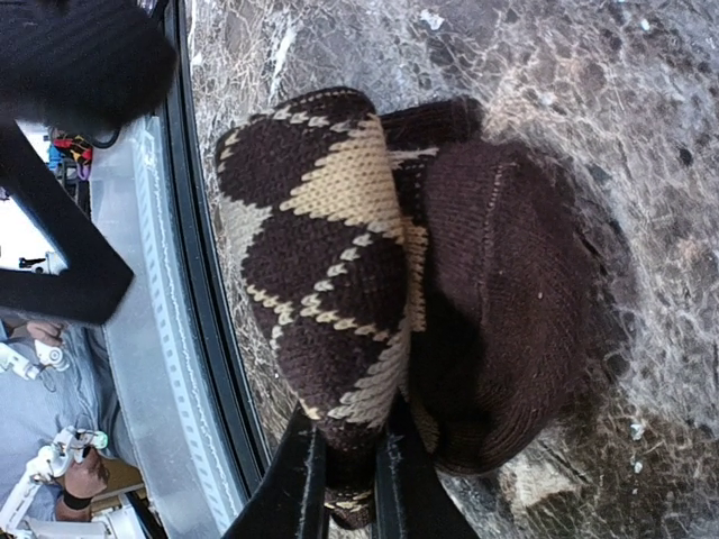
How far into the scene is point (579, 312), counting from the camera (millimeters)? 57 millimeters
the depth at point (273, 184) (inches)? 2.7 inches
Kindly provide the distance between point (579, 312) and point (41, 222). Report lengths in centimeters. 10.8 centimeters
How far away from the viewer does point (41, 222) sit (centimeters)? 6.5 centimeters
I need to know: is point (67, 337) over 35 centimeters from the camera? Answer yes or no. Yes
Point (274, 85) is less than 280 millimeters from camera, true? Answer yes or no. Yes
